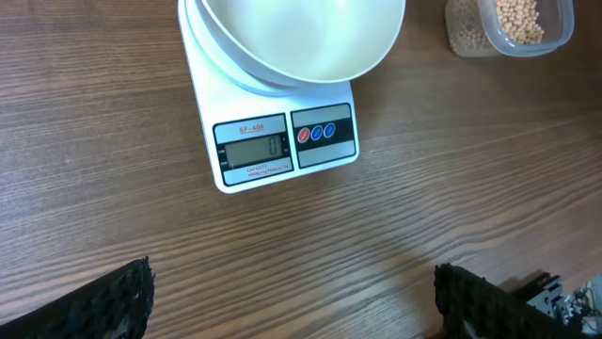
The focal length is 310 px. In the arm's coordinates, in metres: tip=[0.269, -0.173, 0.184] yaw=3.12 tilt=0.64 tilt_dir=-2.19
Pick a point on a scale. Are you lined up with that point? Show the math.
Scale: at (280, 130)
Where the gripper would land, going straight down: (216, 217)
Gap right in the picture ~ 0.053 m
Gap up in the picture ~ 0.081 m
Picture right, in the arm's axes = (cos(yaw), sin(yaw)) = (cos(3.12), sin(3.12)) = (-1.000, 0.022)
Picture up, in the arm's axes = (-sin(yaw), cos(yaw)) = (-0.022, -1.000)
Move = gap right * picture right + gap up * picture up = 0.053 * (-1.000, 0.022) + 0.081 * (-0.022, -1.000) = (-0.055, -0.080) m
Goal = tip + move = (0.269, -0.173) + (-0.055, -0.080) = (0.214, -0.253) m
Distance to move = sqrt((-0.055)**2 + (-0.080)**2) = 0.097 m
Lined up (within 0.02 m)? 0.097 >= 0.02, so no
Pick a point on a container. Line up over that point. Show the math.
Container: at (480, 39)
Where the gripper would land, going straight down: (216, 217)
Gap right in the picture ~ 0.292 m
Gap up in the picture ~ 0.206 m
Picture right, in the arm's axes = (cos(yaw), sin(yaw)) = (cos(3.12), sin(3.12)) = (-1.000, 0.022)
Picture up, in the arm's axes = (-sin(yaw), cos(yaw)) = (-0.022, -1.000)
Move = gap right * picture right + gap up * picture up = 0.292 * (-1.000, 0.022) + 0.206 * (-0.022, -1.000) = (-0.297, -0.200) m
Goal = tip + move = (0.269, -0.173) + (-0.297, -0.200) = (-0.028, -0.373) m
Distance to move = sqrt((-0.297)**2 + (-0.200)**2) = 0.358 m
Already lined up (within 0.02 m)? 0.358 >= 0.02, so no
